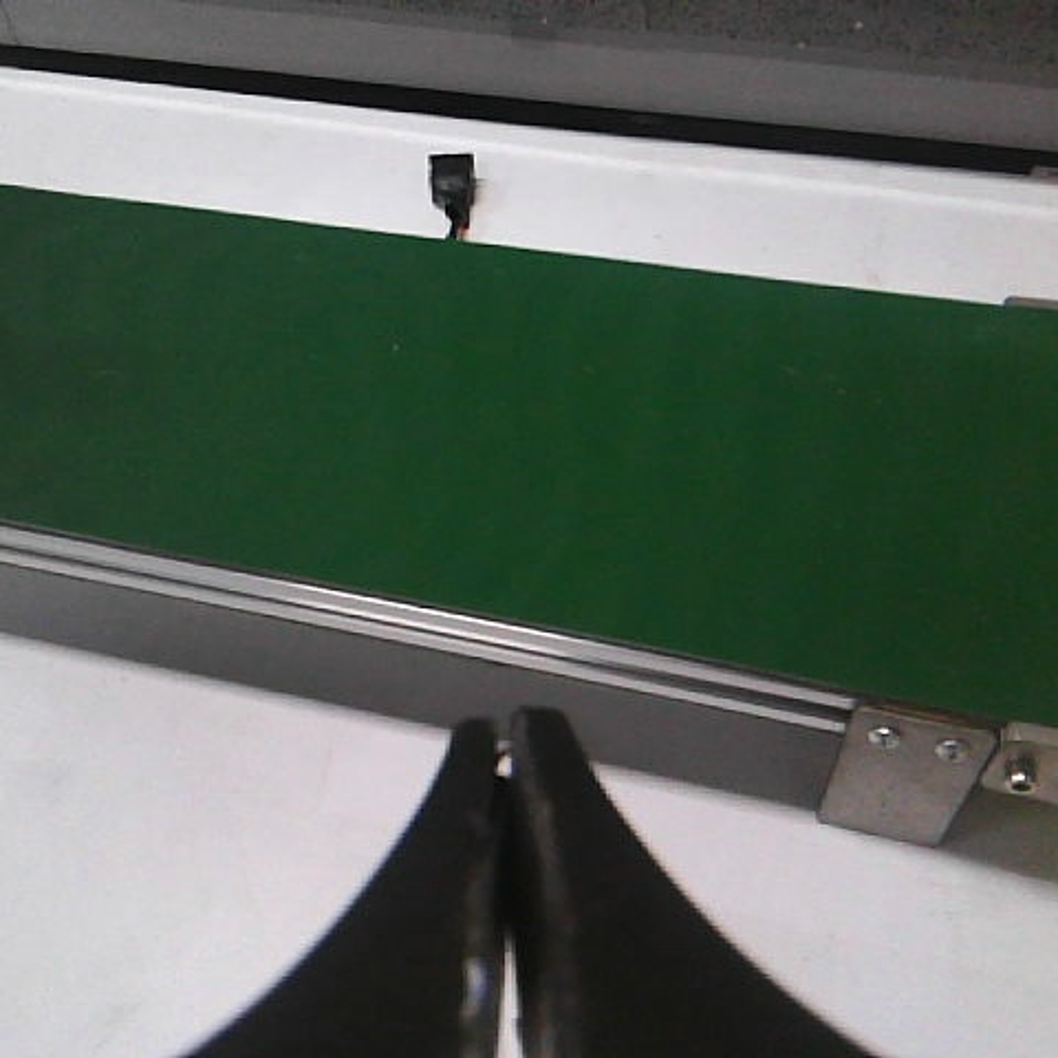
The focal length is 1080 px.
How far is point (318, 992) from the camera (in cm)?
6.7
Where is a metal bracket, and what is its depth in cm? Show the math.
Position in the image: (904, 772)
Edge pixels: (841, 751), (966, 795)
Size in the image = sqrt((966 - 841)^2 + (795 - 751)^2) = 133 px
Physical size: about 3.4 cm
Distance from the camera = focal length * physical size / size in the image = 1080 * 3.4 / 133 = 27.6 cm
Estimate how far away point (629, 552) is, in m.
0.297
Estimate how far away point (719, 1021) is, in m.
0.063
